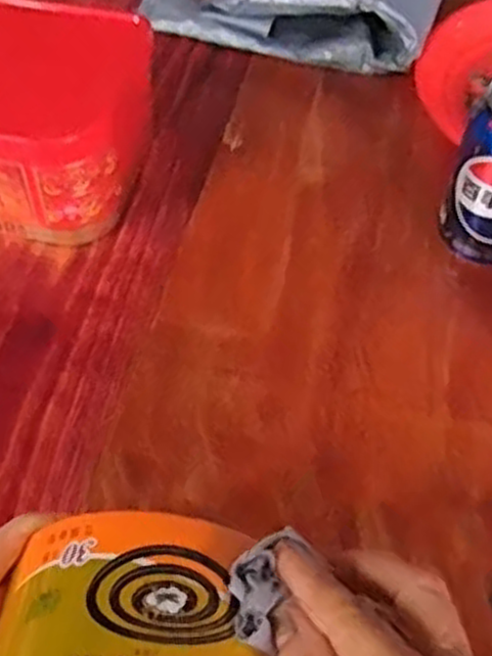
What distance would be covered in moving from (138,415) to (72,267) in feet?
0.427

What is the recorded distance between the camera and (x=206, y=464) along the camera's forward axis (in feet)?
1.516

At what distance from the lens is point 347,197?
590 mm

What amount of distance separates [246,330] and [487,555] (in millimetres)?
196

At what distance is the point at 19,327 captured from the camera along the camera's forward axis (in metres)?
0.521

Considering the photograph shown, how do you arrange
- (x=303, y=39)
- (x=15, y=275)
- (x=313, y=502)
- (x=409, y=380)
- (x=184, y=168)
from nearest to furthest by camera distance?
(x=313, y=502) < (x=409, y=380) < (x=15, y=275) < (x=184, y=168) < (x=303, y=39)

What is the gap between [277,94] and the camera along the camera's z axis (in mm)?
665

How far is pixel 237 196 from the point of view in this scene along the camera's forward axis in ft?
1.931

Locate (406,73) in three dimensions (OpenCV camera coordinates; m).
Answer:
(0.126, -0.200, 0.661)

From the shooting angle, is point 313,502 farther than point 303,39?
No

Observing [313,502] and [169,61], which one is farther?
[169,61]

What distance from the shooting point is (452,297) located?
53.7 centimetres

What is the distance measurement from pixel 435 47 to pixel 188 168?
219mm

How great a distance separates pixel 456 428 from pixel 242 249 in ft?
0.612

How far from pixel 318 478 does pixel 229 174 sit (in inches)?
10.11

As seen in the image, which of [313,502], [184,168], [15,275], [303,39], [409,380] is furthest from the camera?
[303,39]

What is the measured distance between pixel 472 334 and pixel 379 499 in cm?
13.6

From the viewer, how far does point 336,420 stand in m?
0.471

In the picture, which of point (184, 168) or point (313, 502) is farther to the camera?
point (184, 168)

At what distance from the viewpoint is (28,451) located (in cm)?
46.8

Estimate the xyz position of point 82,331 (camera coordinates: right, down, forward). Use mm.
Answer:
(-108, 3, 519)

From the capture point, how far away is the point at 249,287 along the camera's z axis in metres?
0.533

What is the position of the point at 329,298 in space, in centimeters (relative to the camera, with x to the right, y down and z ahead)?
(5.4, -1.8, 52.6)
